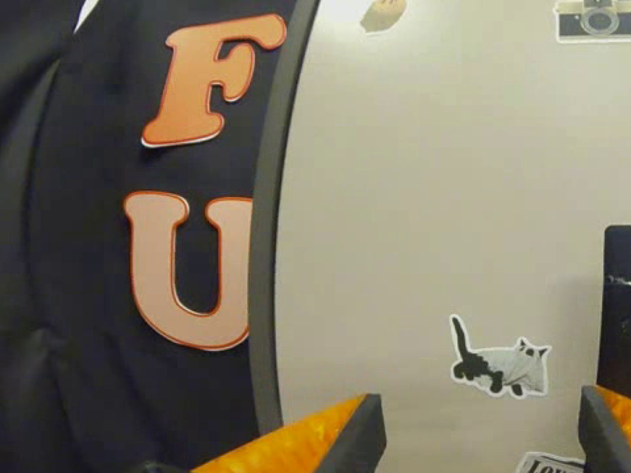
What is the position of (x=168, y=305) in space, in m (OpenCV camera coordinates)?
(-0.335, 0.169, 0.887)

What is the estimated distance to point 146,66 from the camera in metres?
0.933

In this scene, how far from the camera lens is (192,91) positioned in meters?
0.896

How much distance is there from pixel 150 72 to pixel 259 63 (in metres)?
0.297

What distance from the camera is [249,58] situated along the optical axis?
89.0 cm

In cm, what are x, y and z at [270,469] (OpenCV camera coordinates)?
(-2.0, 7.2, 10.2)

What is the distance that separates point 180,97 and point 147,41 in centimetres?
26.4

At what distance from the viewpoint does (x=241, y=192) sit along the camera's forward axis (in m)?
0.857

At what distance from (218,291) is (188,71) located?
556 millimetres

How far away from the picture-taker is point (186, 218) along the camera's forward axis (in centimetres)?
87.4

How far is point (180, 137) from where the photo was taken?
34.85 inches

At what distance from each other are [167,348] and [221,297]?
0.702 ft

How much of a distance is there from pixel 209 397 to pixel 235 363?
0.138 meters

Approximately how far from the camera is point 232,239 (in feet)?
2.803

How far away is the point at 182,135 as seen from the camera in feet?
2.903

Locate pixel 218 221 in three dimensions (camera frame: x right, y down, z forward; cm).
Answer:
(-20.3, -3.1, 86.0)

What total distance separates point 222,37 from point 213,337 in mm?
756

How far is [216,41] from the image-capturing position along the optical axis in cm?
91.0
